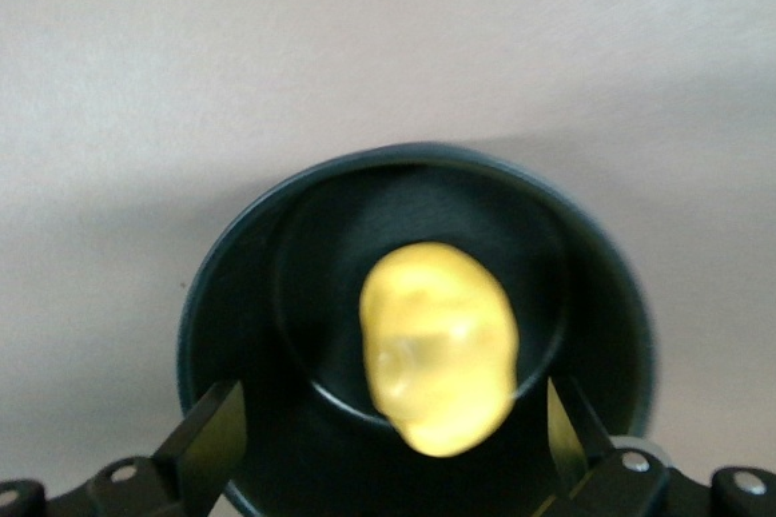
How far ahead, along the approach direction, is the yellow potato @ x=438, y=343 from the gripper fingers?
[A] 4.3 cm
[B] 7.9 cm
[A] 4.3 cm
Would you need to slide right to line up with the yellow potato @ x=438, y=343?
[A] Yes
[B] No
[A] Yes
